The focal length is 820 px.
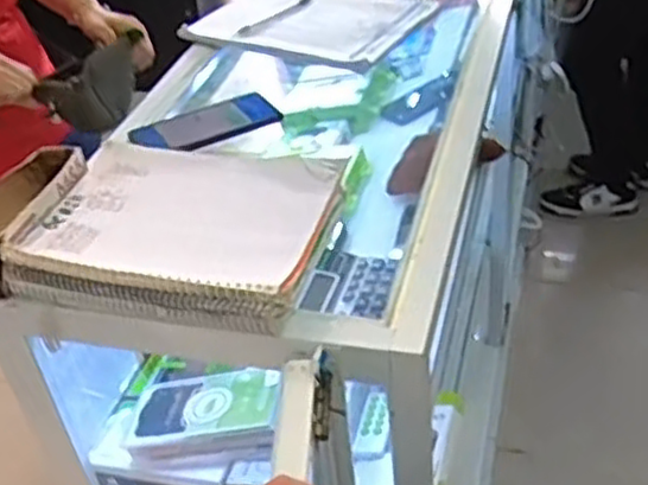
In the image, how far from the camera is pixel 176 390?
2.899 feet

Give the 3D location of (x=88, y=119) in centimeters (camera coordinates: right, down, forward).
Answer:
(-35.0, -18.4, 121.2)

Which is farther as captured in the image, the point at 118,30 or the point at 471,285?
the point at 471,285

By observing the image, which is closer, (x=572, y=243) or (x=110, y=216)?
(x=110, y=216)

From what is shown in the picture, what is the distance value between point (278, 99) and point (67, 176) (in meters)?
0.77

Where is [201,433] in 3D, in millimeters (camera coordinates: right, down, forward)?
(-124, 192, 819)

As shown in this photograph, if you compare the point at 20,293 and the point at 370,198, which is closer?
the point at 20,293

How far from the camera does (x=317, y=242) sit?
0.69 m

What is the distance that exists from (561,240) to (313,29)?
1.61m

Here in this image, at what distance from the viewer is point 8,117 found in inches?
47.46

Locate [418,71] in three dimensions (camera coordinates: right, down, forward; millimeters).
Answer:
(184, -334, 1624)

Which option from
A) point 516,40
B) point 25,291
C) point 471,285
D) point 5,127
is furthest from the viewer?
point 516,40

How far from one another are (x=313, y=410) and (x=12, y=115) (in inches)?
32.25

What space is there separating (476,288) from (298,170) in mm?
782

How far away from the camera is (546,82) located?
215.1 centimetres

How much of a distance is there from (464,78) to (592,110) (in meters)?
1.71

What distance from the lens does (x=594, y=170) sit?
2.67m

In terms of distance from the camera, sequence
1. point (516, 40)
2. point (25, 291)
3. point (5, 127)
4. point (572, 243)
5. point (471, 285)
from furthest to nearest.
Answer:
point (572, 243), point (516, 40), point (471, 285), point (5, 127), point (25, 291)

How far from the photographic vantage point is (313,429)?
593 millimetres

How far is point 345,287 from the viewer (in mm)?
1032

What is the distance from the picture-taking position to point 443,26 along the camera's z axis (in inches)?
69.76

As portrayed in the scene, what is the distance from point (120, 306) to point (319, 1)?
687mm

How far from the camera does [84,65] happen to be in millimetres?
1221
